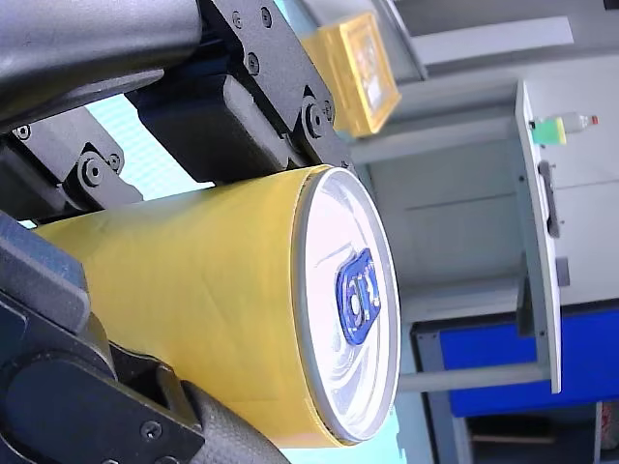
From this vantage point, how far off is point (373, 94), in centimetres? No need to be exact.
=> Its depth is about 170 centimetres.
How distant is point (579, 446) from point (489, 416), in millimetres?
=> I'd say 593 millimetres.
